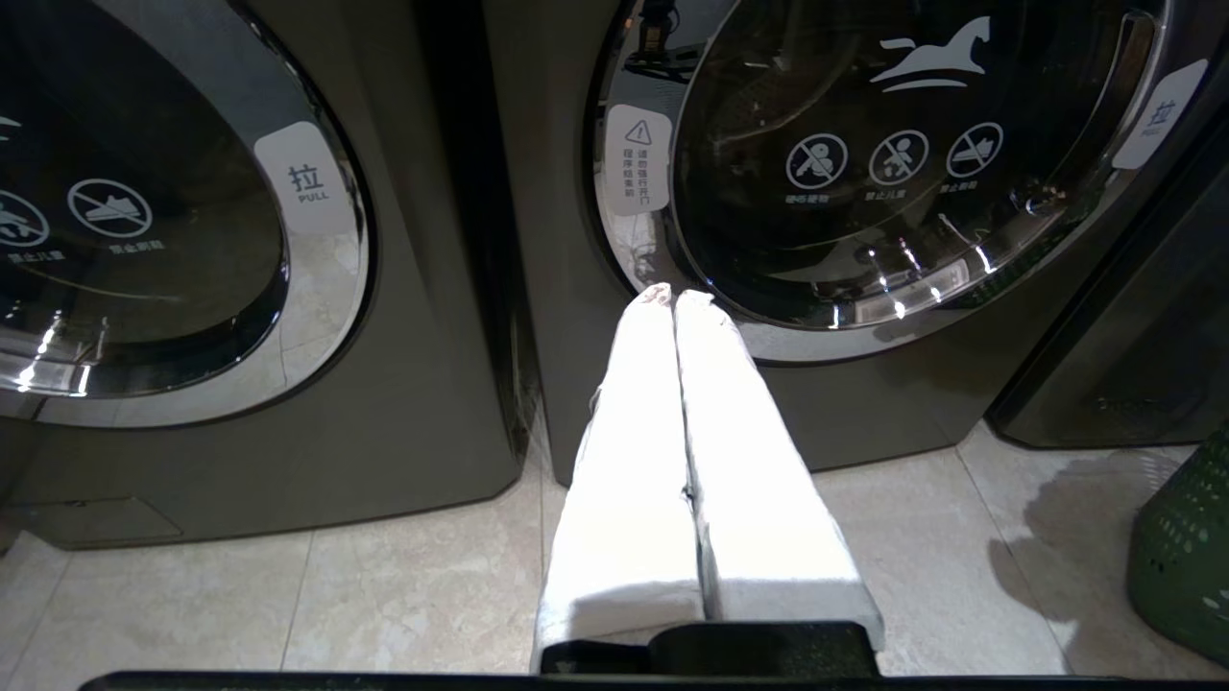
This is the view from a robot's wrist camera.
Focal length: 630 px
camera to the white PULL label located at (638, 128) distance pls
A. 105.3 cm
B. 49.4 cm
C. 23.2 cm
B
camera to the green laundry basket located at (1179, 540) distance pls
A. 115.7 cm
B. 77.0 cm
B
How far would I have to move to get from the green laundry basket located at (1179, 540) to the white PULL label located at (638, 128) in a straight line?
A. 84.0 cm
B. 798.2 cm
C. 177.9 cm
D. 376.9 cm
A
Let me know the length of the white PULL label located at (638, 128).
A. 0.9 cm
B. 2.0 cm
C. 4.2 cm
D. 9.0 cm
D
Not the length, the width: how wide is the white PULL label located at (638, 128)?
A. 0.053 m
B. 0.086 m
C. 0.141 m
A
